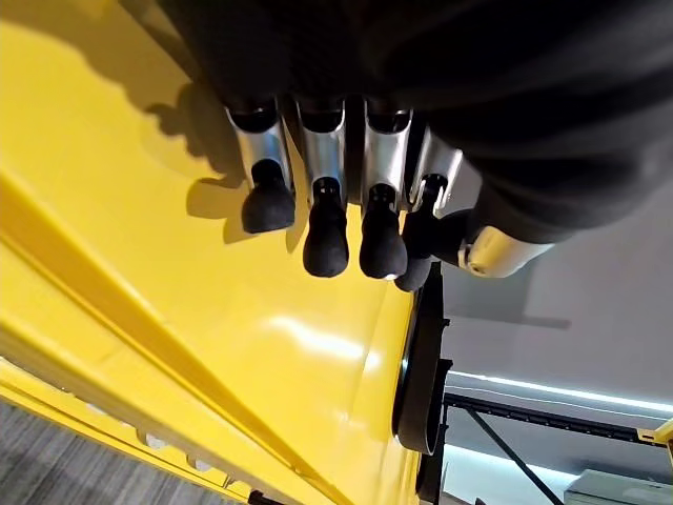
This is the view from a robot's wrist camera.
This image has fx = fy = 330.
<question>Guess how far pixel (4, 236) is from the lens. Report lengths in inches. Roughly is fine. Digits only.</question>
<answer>3</answer>
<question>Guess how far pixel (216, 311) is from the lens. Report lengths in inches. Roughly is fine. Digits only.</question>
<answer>5</answer>
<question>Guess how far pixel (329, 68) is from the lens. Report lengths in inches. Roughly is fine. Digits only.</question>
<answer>3</answer>
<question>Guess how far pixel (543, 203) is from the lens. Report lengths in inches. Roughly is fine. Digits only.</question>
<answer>3</answer>
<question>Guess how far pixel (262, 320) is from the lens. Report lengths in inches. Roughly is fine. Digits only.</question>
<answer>6</answer>
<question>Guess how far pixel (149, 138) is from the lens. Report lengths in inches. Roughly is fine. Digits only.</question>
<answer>4</answer>
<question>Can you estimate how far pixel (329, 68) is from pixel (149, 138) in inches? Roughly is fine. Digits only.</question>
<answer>2</answer>
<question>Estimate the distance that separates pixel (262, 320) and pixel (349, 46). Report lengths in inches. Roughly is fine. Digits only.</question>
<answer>5</answer>
